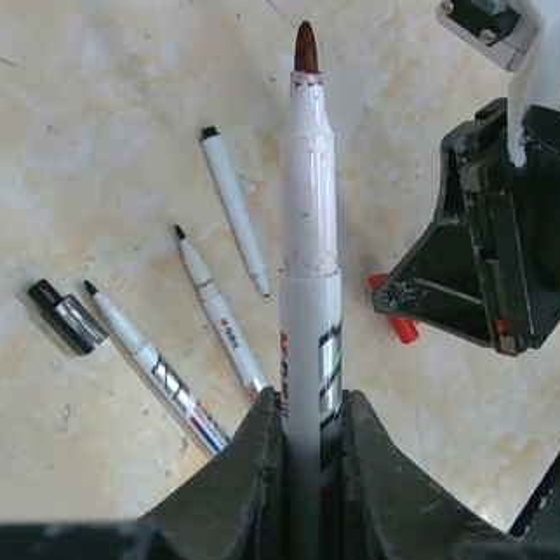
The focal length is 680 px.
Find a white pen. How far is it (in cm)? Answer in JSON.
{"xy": [213, 145], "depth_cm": 31.9}
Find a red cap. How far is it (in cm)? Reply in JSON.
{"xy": [406, 329], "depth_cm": 37.9}
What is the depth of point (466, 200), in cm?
27.7
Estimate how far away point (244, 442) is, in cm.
11.1
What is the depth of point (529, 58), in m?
0.238
